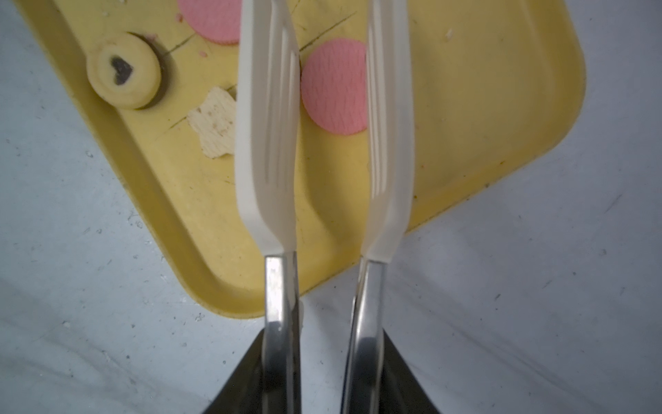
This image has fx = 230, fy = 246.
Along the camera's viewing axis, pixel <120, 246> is 121 mm out.
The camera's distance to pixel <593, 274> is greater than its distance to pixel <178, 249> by 25 mm.
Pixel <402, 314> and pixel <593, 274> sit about 120 mm from each other.
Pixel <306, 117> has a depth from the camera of 119 mm.
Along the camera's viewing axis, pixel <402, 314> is 135 mm out.
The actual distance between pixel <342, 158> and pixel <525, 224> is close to 114 mm.
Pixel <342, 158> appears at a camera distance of 122 mm.
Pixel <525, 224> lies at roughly 134 mm from the camera.
